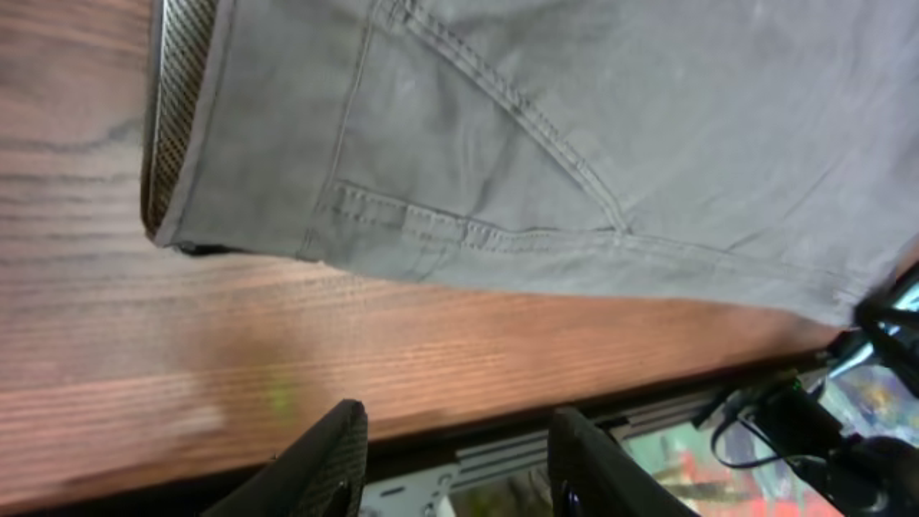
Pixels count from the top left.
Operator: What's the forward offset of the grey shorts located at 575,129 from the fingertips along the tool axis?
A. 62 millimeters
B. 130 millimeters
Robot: B
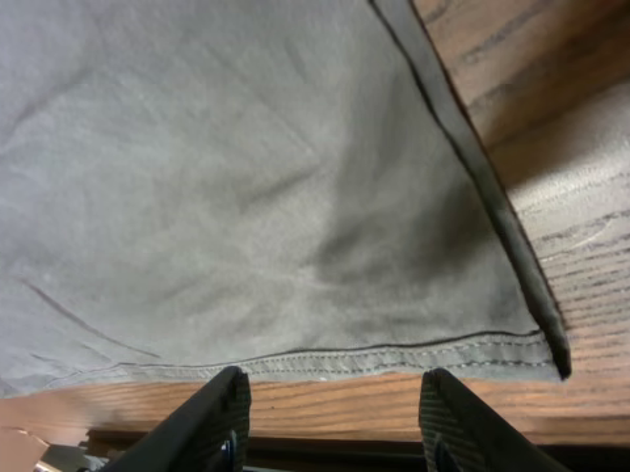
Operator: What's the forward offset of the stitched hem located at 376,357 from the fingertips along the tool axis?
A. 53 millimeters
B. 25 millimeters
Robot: A
